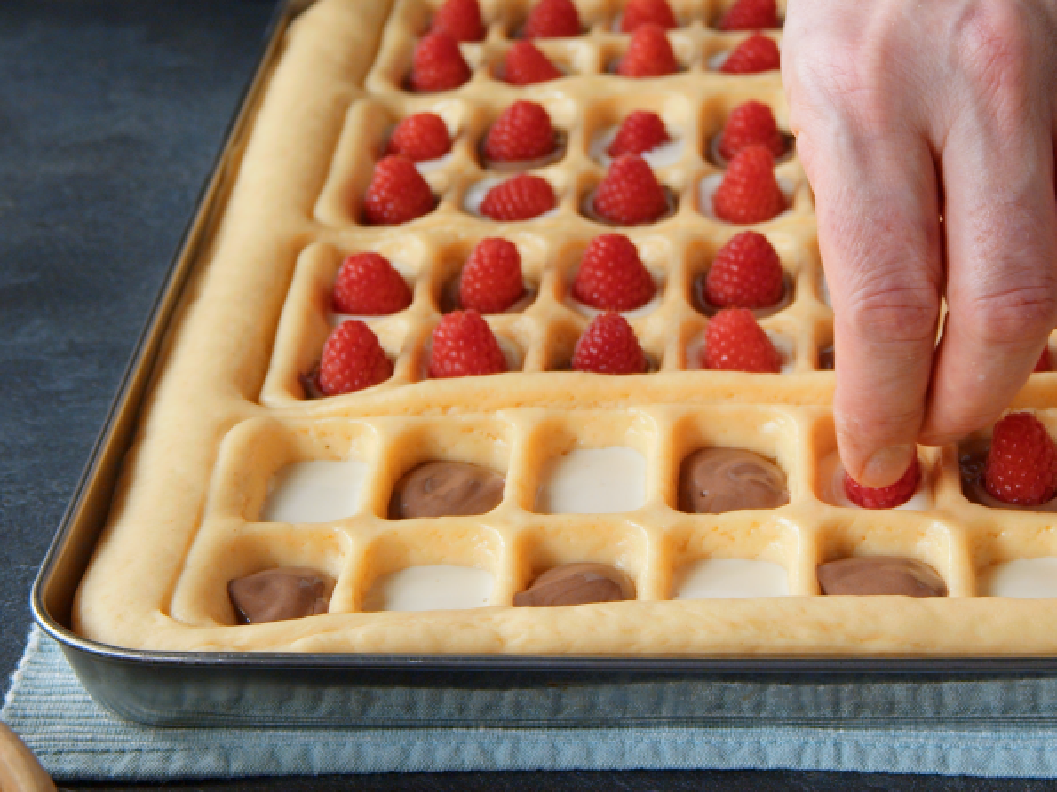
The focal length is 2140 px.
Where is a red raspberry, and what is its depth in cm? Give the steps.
Pixel: (1024, 462)
Opposite edges: (1009, 414), (1036, 505)
Apparent size = √((1036 - 1009)² + (505 - 414)²) = 95 px
Real size ≈ 2.4 cm
Distance from the camera = focal length · real size / apparent size = 2140 · 2.4 / 95 = 54.1 cm
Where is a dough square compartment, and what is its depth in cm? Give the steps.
Pixel: (254, 558)
Opposite edges: (178, 583), (356, 544)
Apparent size = √((356 - 178)² + (583 - 544)²) = 182 px
Real size ≈ 4.5 cm
Distance from the camera = focal length · real size / apparent size = 2140 · 4.5 / 182 = 52.9 cm
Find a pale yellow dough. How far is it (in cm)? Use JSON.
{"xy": [677, 411], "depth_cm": 56.4}
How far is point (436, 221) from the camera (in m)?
0.649
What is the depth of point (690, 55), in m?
0.746
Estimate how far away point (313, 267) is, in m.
0.624
